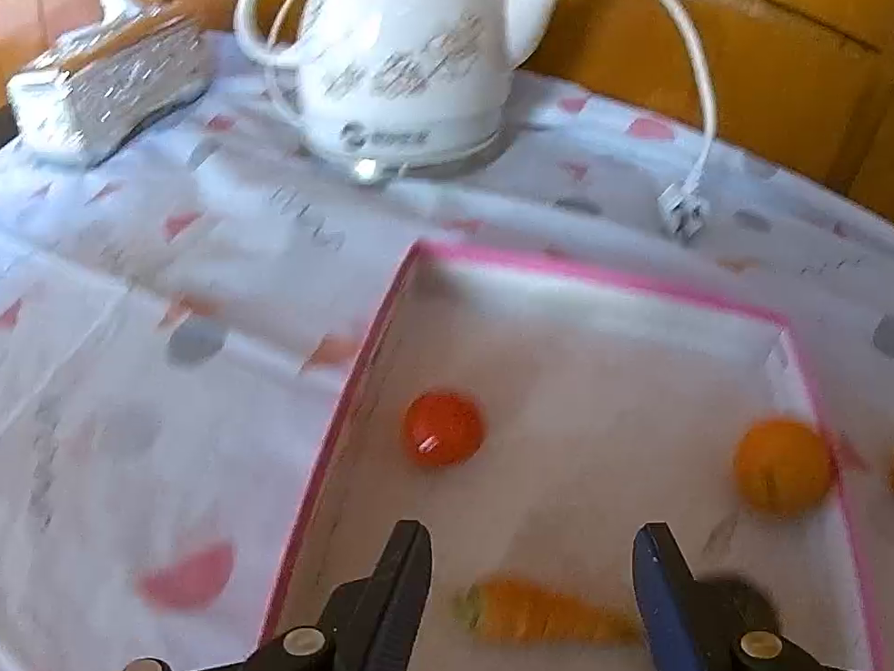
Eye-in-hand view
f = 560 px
- the white teapot kettle at x=412, y=54 ↔ the red tomato at x=441, y=427 distance: 22.9 centimeters
- true width of the red tomato: 3.0 centimeters
- foreground pick, the red tomato vs the tissue box: the red tomato
- sensor-to-white teapot kettle distance: 27.9 centimeters
- depth to the carrot: 15.4 centimeters
